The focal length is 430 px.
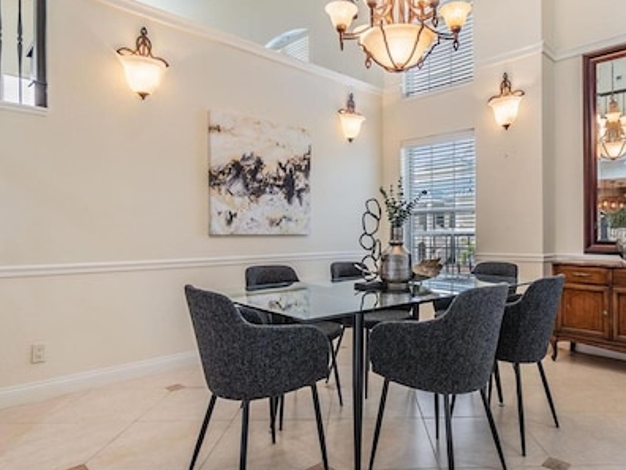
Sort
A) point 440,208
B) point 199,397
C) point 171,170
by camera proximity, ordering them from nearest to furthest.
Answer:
1. point 199,397
2. point 171,170
3. point 440,208

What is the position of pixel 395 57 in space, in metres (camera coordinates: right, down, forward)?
(0.51, -1.06, 2.55)

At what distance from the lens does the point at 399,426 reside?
8.21ft

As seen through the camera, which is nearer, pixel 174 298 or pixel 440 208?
pixel 174 298

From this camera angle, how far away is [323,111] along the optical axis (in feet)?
15.8

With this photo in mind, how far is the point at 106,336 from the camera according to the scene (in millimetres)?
3566

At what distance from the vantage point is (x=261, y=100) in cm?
437

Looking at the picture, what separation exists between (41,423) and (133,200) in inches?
64.5

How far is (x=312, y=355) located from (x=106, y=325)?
2.23m

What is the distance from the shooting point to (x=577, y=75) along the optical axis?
3.80 meters

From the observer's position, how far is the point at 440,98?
15.8ft

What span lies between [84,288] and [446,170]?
3704 mm

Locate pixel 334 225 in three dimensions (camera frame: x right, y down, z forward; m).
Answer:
(0.28, -0.10, 4.94)

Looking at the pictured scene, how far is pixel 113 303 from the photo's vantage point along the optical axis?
142 inches

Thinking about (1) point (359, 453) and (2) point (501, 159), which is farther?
(2) point (501, 159)

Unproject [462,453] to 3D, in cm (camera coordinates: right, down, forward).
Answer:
(79, 114, 214)

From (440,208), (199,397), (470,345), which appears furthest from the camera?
(440,208)

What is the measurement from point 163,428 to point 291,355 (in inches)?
50.3

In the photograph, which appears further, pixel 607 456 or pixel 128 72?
pixel 128 72

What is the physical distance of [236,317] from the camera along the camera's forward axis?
72.4 inches

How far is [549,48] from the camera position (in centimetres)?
390

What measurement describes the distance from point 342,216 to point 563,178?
238 centimetres

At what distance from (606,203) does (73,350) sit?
178 inches
